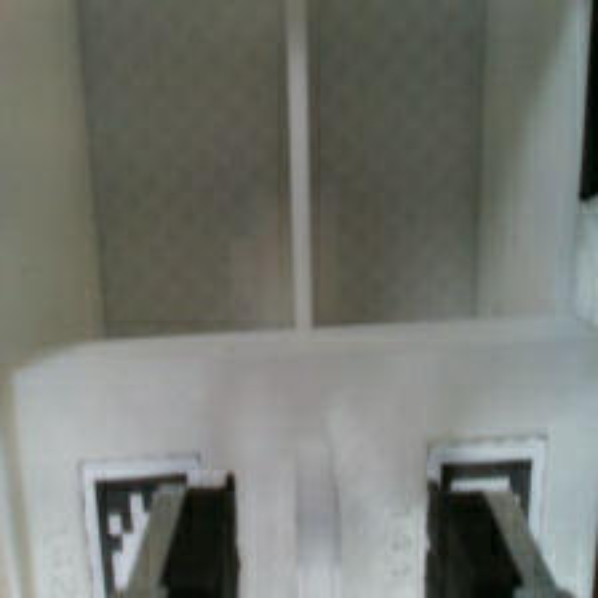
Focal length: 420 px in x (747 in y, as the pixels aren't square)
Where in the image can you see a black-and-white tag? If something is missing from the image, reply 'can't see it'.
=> (118, 513)
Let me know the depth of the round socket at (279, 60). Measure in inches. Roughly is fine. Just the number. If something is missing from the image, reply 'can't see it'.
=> can't see it
